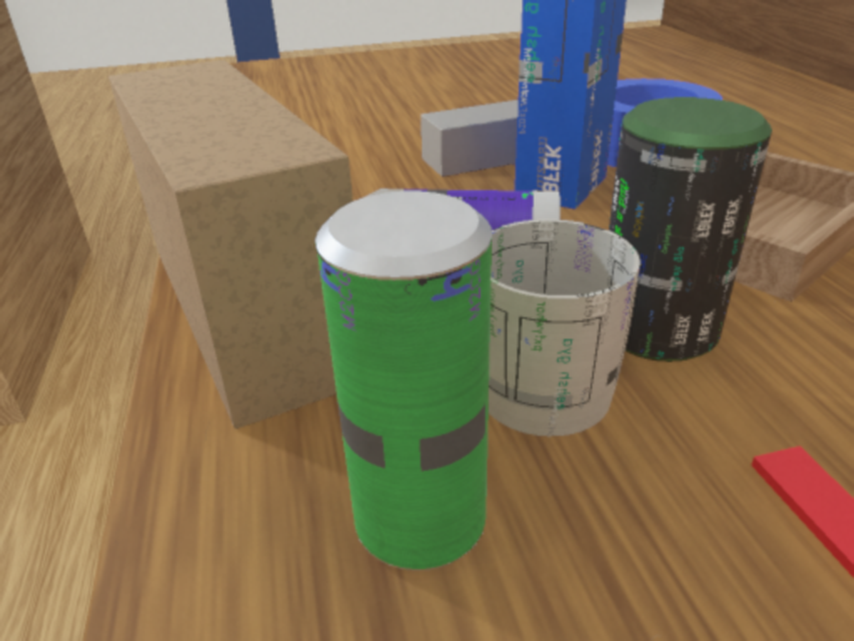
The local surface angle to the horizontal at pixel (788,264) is 90°.
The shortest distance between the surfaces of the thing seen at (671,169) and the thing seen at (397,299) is 5 inches.
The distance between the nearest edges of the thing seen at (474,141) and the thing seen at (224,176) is 7 inches.
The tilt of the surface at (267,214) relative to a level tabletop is 90°.
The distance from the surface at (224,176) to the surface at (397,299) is 5 inches.
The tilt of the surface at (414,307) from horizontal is 90°.
